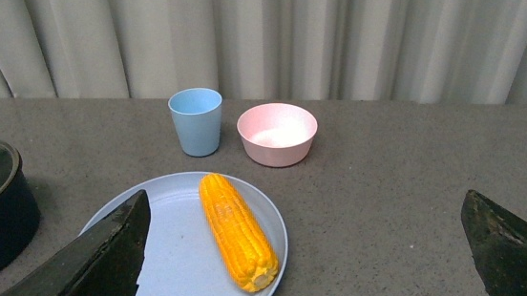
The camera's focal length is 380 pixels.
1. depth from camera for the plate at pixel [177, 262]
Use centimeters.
It's about 40.8cm away.
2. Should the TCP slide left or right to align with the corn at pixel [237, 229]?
The corn at pixel [237, 229]? left.
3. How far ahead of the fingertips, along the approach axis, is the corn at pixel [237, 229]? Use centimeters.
Roughly 20.1cm ahead of the tips.
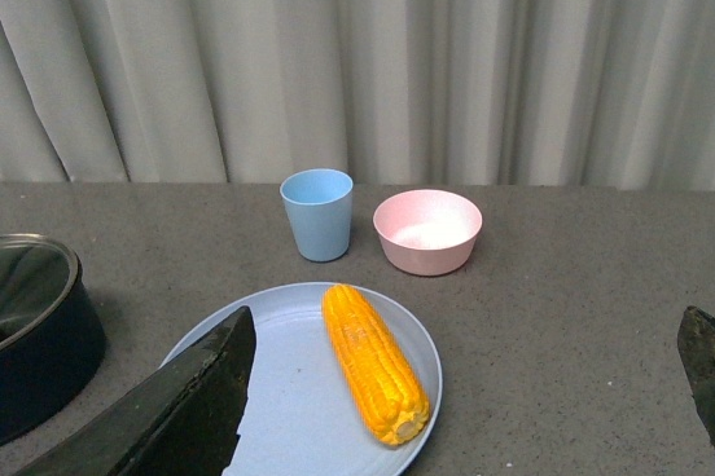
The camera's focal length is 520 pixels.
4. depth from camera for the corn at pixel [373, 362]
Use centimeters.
It's about 38.5cm away.
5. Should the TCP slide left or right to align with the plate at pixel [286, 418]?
The plate at pixel [286, 418]? left.
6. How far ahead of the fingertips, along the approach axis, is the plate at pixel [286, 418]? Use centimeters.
Roughly 18.4cm ahead of the tips.
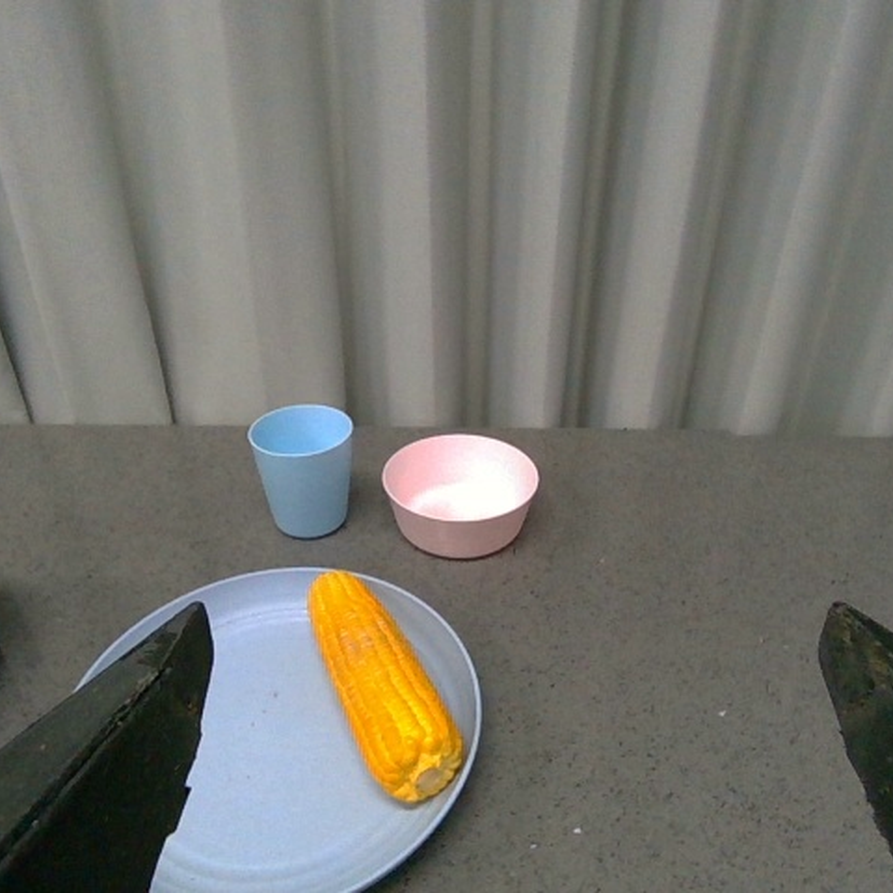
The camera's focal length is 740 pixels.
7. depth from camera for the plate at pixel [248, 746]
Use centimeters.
It's about 40.6cm away.
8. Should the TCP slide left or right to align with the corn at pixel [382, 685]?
The corn at pixel [382, 685]? left.
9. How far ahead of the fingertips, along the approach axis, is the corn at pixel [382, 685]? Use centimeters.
Roughly 19.7cm ahead of the tips.
